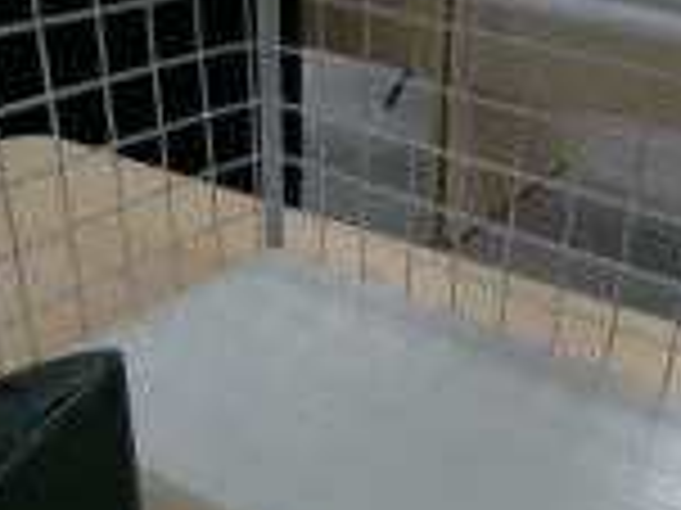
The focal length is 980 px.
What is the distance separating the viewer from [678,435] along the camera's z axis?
1.169 feet

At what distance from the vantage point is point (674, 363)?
40.6 cm

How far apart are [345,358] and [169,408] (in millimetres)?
73

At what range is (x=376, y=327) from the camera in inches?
16.75

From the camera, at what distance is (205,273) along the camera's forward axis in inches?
19.46

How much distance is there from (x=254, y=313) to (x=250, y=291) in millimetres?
20

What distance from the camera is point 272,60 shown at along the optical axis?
451mm

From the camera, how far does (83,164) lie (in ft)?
2.04

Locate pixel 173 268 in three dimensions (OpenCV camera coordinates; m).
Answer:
(-0.079, 0.007, 0.501)

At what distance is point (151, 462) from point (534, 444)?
5.31 inches

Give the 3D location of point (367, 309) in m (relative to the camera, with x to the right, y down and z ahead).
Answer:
(0.013, 0.024, 0.440)

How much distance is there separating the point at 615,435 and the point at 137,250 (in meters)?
0.27

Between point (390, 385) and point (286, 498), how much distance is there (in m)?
0.08

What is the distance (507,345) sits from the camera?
0.41 metres

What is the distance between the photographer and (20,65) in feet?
5.36

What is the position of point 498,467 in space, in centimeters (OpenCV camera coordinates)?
(5.7, 7.6, 34.3)

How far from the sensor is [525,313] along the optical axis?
0.44 metres
